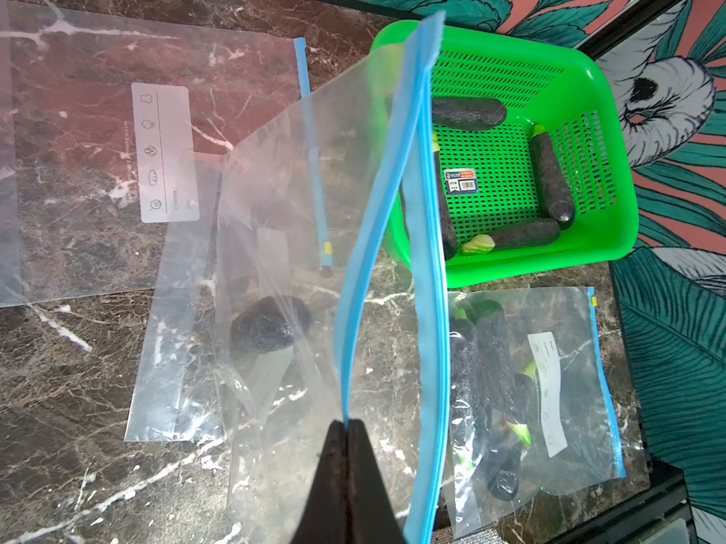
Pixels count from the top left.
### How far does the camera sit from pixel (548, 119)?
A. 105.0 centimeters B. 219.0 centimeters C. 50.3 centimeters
C.

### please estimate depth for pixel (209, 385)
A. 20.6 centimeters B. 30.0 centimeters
B.

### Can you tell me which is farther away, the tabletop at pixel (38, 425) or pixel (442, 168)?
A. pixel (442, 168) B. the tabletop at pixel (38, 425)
A.

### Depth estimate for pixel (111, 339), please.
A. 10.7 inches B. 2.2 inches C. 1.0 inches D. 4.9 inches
A.

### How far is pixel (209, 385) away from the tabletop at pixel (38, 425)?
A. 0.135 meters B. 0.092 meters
A.

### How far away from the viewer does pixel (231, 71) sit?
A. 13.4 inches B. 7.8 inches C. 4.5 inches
A.

